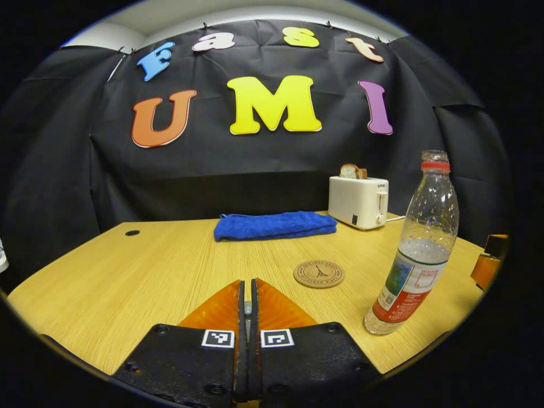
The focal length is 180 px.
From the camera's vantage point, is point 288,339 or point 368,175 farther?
point 368,175

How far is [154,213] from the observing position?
597 mm

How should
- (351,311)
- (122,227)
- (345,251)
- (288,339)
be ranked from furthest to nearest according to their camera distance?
(122,227) > (345,251) > (351,311) > (288,339)

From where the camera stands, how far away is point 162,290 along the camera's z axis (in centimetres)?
21.3

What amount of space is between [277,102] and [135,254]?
0.700 meters

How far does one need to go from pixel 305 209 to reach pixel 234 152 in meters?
0.343

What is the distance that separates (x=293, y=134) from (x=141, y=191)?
625mm

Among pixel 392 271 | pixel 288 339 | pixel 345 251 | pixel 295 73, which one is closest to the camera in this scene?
pixel 288 339

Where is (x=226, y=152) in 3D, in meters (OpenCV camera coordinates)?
(-0.151, -0.204, 0.587)

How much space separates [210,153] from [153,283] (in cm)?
50.1

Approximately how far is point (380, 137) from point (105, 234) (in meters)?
1.107

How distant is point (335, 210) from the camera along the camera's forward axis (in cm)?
57.2

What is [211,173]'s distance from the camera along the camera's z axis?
587 mm

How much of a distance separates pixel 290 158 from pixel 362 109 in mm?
403

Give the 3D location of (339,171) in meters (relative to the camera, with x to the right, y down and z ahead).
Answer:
(0.252, -0.134, 0.627)

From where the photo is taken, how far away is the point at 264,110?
22.65 inches

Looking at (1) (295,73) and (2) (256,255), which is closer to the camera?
(2) (256,255)

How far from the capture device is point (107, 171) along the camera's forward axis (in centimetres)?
53.8

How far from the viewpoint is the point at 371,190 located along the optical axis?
43.1 centimetres

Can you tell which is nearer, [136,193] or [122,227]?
[122,227]

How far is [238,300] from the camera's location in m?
0.109

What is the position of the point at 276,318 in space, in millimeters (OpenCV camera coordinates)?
(5, 77, 88)

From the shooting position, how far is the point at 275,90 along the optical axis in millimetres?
562
